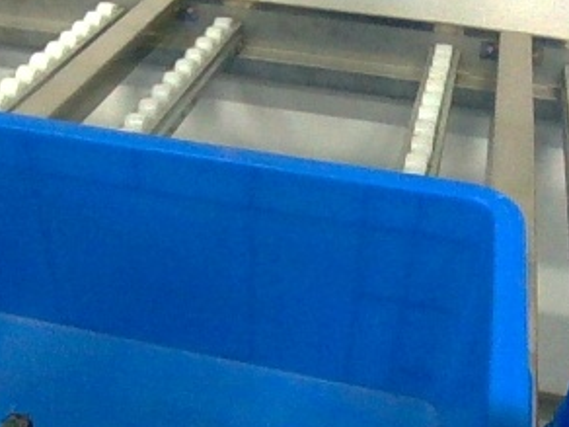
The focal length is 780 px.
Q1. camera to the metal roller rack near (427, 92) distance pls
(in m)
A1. 0.89

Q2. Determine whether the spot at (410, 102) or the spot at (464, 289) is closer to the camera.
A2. spot at (464, 289)

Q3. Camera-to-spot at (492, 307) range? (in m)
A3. 0.34

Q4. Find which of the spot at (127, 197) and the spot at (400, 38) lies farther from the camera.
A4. spot at (400, 38)

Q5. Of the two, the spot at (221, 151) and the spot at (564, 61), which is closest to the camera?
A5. spot at (221, 151)

